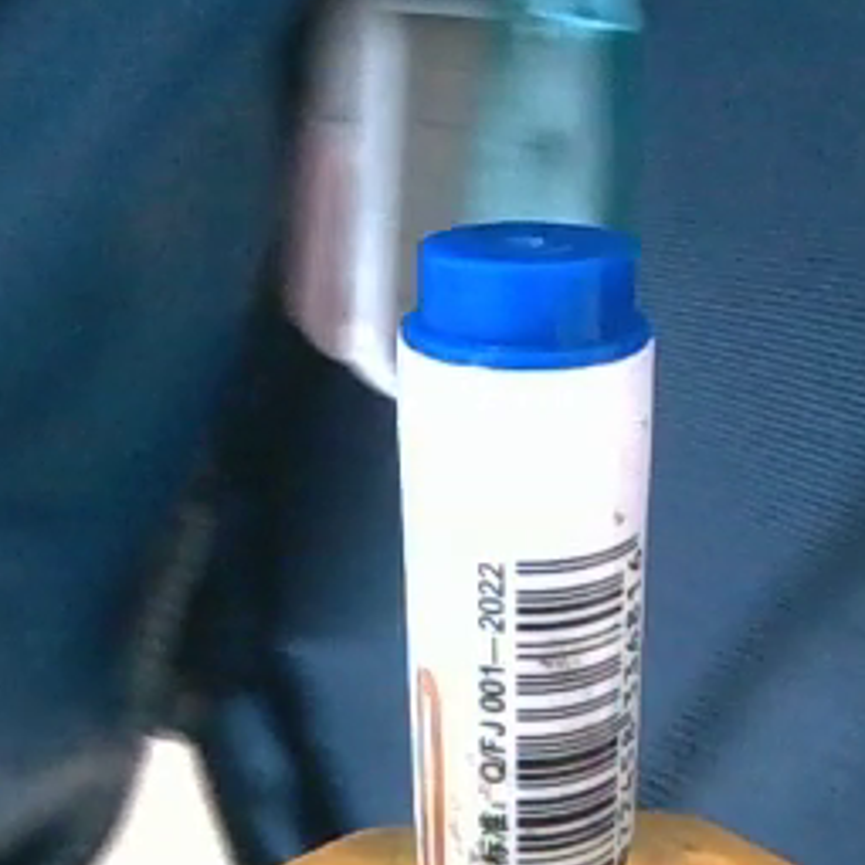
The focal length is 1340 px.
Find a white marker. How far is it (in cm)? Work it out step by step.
Pixel: (524, 591)
Endpoints: (412, 729), (639, 729)
Span in the image = 639 - 412 = 227 px
True span: about 1.3 cm
Depth = focal length * true span / span in the image = 1340 * 1.3 / 227 = 7.7 cm
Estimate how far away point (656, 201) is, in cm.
17.6
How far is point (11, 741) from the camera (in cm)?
18.6
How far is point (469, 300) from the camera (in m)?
0.07
